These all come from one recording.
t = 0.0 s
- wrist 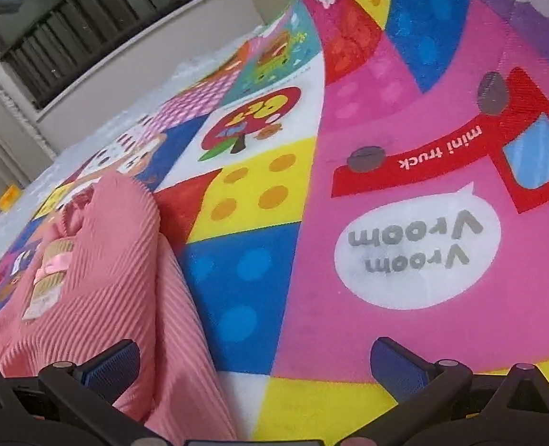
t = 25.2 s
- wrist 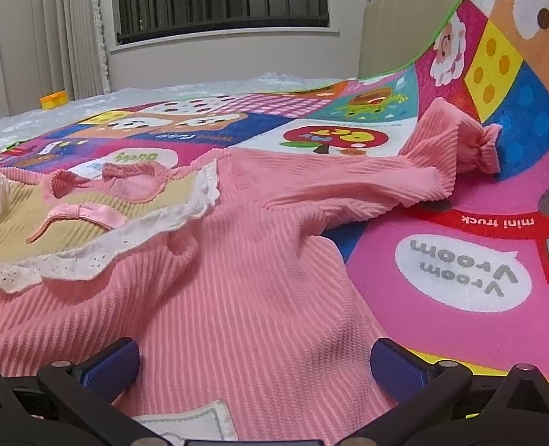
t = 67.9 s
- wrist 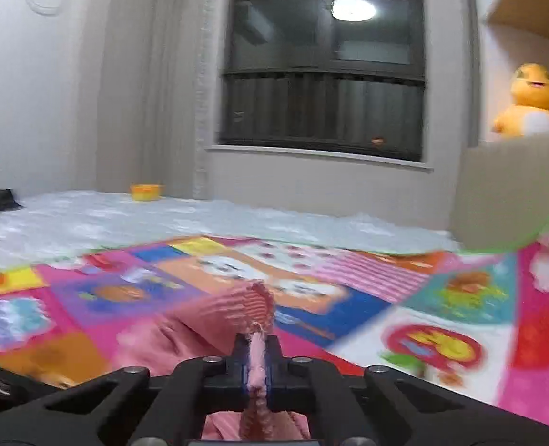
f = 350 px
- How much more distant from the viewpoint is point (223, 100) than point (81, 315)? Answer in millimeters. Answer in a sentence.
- The camera's distance to point (223, 100) is greater than its distance to point (81, 315) by 2043 mm.
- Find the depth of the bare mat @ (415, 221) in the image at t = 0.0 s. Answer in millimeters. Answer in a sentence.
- The z-distance from the camera to the bare mat @ (415, 221) in the image at t = 0.0 s is 172 mm.
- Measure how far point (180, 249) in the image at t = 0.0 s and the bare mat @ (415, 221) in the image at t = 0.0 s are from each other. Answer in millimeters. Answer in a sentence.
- The bare mat @ (415, 221) in the image at t = 0.0 s lies at a distance from point (180, 249) in the image at t = 0.0 s of about 167 mm.
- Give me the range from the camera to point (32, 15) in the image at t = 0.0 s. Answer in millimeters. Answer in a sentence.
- Measured from the camera, point (32, 15) in the image at t = 0.0 s is 1589 mm away.
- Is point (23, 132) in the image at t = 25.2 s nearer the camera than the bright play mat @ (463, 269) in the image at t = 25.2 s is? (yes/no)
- No.
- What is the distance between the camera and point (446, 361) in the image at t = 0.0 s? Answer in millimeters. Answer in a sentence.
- The z-distance from the camera to point (446, 361) in the image at t = 0.0 s is 88 mm.
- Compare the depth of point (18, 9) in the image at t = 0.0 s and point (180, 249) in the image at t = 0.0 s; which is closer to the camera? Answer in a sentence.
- Looking at point (18, 9) in the image at t = 0.0 s and point (180, 249) in the image at t = 0.0 s, what sits nearer the lens is point (180, 249) in the image at t = 0.0 s.
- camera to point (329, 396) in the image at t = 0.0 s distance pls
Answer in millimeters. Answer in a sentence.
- Point (329, 396) in the image at t = 0.0 s lies at roughly 127 mm from the camera.
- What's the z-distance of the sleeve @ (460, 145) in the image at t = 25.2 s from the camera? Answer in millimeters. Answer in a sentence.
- Relative to the camera, the sleeve @ (460, 145) in the image at t = 25.2 s sits at a depth of 258 mm.
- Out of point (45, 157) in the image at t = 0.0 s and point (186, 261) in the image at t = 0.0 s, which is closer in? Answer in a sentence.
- In the comparison between point (45, 157) in the image at t = 0.0 s and point (186, 261) in the image at t = 0.0 s, the closer to the camera is point (186, 261) in the image at t = 0.0 s.
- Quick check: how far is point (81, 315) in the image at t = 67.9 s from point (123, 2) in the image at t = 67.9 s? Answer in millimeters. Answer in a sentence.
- Taking depth into account, point (81, 315) in the image at t = 67.9 s and point (123, 2) in the image at t = 67.9 s are 2379 mm apart.
